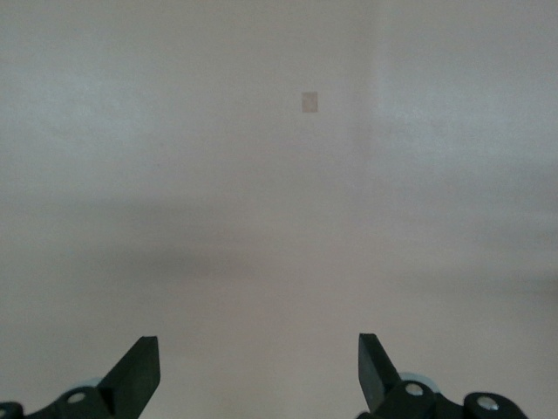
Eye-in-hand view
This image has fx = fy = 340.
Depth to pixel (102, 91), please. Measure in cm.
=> Looks like 51.3 centimetres.
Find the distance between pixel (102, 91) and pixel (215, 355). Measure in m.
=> About 0.461 metres apart.
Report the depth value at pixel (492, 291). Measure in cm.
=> Maybe 54.3 centimetres.
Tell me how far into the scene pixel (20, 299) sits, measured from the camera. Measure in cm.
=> The depth is 56.5 centimetres.
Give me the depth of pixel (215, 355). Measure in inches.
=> 22.5 inches from the camera.
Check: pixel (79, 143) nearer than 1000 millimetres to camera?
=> Yes
